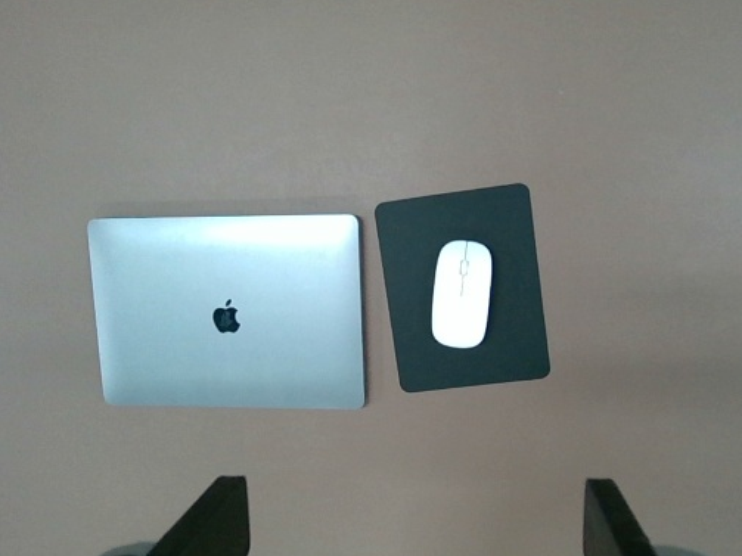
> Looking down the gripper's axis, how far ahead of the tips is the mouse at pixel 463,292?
Approx. 16.9 in.
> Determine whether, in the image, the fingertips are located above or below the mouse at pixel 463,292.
In the image, the fingertips are below the mouse at pixel 463,292.
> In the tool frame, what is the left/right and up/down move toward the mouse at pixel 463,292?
0.9 in right and 1.0 in up to line up with the mouse at pixel 463,292.
